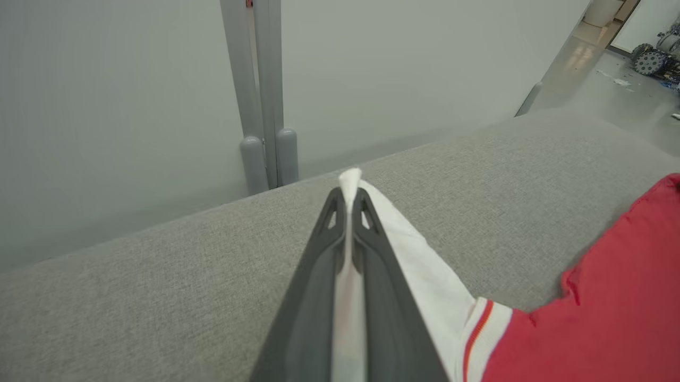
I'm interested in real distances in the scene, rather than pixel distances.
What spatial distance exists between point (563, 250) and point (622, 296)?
0.163 ft

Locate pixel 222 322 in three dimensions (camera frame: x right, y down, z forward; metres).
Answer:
(-0.067, 0.081, 0.147)

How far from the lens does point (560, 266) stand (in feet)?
0.660

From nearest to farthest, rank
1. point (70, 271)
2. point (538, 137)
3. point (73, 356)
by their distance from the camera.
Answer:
point (73, 356)
point (70, 271)
point (538, 137)

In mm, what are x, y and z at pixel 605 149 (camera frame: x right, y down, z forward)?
(383, -47, 355)

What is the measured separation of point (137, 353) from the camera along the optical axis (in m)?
0.130

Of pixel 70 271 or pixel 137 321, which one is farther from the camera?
pixel 70 271

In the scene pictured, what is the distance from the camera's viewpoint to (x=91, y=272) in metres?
0.165

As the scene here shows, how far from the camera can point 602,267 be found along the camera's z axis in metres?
0.203

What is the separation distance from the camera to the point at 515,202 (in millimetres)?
255

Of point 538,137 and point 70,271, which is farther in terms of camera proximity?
point 538,137

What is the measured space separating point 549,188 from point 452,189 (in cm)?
12.1

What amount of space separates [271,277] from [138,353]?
78mm

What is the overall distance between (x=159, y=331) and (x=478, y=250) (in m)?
0.222

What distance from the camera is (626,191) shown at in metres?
0.296

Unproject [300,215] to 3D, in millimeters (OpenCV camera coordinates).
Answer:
(-32, 27, 217)

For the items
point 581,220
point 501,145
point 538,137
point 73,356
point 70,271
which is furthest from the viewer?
point 538,137

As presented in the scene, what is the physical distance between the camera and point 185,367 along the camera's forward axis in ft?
0.421

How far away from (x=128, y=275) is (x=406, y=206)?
0.213 m

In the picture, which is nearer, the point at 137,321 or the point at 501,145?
the point at 137,321

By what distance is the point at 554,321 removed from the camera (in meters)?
0.166

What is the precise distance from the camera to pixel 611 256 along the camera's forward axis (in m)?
0.213

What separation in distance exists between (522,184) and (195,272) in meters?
0.320
